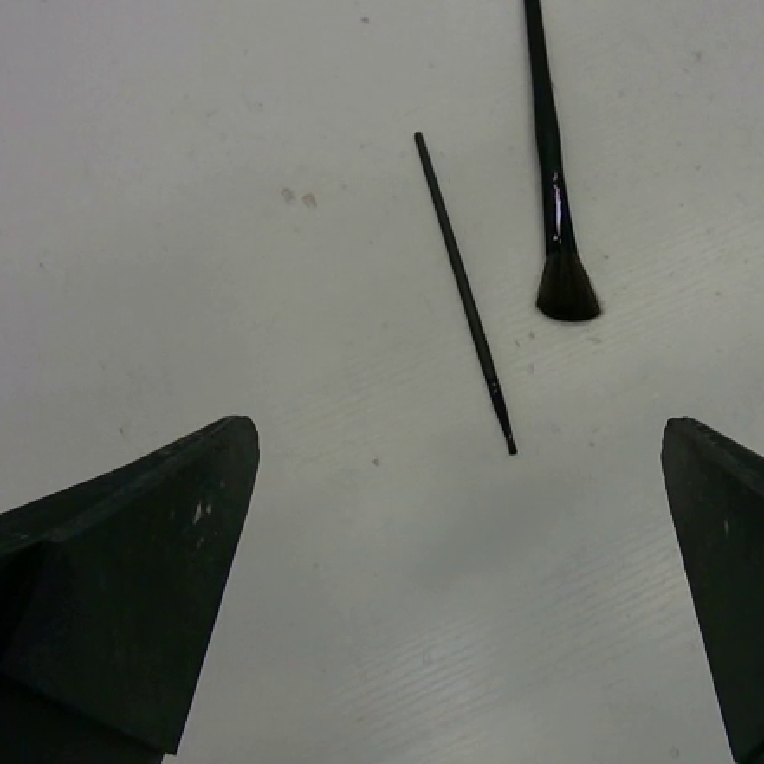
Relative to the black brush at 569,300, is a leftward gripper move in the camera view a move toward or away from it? away from
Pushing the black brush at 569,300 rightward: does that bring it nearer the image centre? no
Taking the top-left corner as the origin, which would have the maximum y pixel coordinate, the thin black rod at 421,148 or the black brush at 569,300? the black brush
